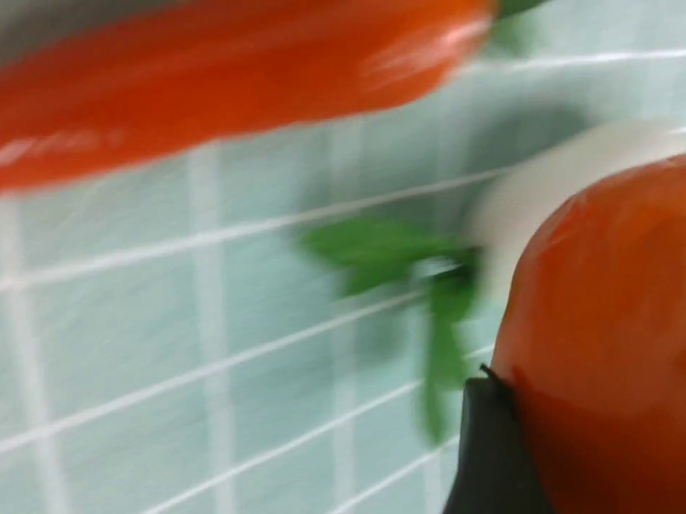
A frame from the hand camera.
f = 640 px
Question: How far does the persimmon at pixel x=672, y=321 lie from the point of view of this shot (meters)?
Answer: Approx. 0.085 meters

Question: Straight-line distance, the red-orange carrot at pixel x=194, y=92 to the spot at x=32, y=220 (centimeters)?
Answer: Approx. 5.1 centimeters

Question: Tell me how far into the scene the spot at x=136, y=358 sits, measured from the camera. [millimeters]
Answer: Approx. 186 millimeters

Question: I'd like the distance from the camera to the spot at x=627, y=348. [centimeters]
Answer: Approx. 8.8 centimeters

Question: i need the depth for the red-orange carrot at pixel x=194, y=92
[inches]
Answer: Approx. 5.8 inches

